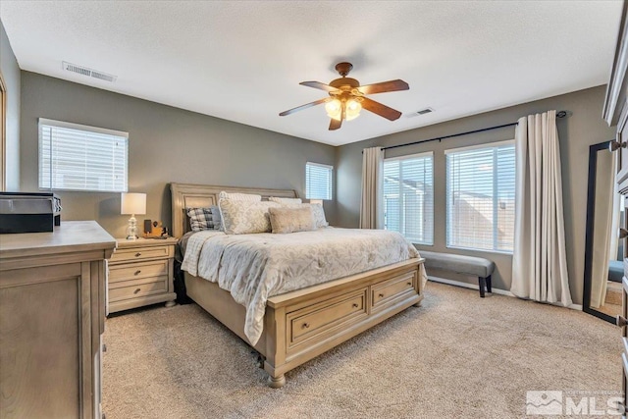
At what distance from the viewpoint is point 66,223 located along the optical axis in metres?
1.66

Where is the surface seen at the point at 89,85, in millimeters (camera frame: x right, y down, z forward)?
(-2595, -1431, 3162)

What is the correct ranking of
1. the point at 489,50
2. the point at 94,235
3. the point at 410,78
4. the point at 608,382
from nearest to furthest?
the point at 94,235
the point at 608,382
the point at 489,50
the point at 410,78

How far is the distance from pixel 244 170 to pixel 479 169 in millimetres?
3618

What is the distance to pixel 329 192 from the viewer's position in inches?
235

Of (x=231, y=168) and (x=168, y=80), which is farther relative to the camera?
(x=231, y=168)

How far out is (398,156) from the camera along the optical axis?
4.94m

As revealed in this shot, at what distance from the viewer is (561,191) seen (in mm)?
3258

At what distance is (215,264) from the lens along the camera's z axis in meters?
2.55

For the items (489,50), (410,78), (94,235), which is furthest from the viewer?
(410,78)

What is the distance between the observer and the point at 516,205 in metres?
3.59

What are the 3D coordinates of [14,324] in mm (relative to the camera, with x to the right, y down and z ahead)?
(-894, 342, 815)

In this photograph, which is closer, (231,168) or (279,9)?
(279,9)

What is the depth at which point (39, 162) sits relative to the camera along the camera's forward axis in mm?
2887

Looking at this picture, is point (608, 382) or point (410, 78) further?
point (410, 78)

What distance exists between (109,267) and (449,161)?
474 cm

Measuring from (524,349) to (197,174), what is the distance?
421 centimetres

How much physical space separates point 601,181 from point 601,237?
2.06ft

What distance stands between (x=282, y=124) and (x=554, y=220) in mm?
3932

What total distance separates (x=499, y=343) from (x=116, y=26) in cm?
407

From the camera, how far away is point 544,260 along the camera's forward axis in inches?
130

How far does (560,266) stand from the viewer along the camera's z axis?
10.6 feet

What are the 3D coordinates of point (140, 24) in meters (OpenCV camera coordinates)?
(-1.31, -1.41, 2.07)
